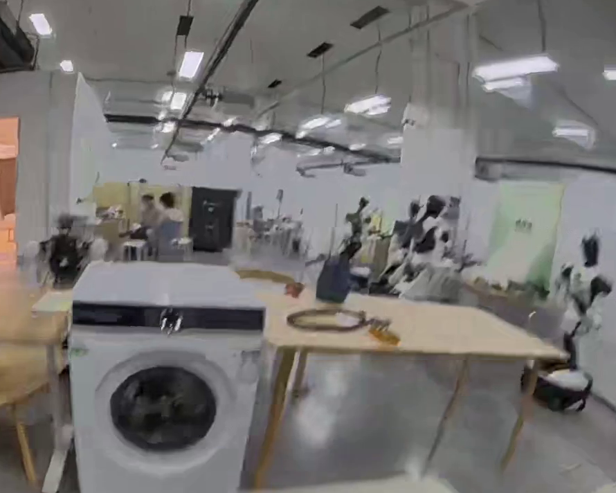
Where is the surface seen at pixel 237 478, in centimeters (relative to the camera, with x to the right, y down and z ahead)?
(-21.3, 79.1, 117.5)

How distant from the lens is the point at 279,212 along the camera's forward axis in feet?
24.214

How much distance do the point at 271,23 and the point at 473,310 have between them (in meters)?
6.604

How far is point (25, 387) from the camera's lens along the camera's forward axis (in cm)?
108.7

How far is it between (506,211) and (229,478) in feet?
16.563

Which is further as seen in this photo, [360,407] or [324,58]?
[324,58]

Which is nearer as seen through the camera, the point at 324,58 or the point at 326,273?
the point at 326,273

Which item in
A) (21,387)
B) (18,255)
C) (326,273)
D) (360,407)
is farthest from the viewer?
(18,255)

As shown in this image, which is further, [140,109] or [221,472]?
[140,109]

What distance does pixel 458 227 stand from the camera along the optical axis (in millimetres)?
6638

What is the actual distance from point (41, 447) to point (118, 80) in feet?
23.722

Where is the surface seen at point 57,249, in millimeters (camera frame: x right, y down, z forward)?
(-1493, -52, 2069)

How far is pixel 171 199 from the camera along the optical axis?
607.8 centimetres

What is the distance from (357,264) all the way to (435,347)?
5.352 metres

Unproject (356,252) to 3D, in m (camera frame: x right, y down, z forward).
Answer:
(0.811, 0.078, 6.767)

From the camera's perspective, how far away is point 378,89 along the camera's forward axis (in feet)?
24.197

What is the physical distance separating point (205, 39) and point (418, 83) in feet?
12.817

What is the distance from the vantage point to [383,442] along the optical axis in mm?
2145

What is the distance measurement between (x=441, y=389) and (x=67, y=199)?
17.321ft

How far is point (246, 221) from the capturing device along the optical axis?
7327 millimetres

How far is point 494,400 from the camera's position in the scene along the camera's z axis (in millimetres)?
3120

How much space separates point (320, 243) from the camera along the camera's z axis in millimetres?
7240

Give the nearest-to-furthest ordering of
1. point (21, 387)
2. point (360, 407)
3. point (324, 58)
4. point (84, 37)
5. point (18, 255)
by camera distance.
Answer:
point (21, 387)
point (360, 407)
point (18, 255)
point (84, 37)
point (324, 58)
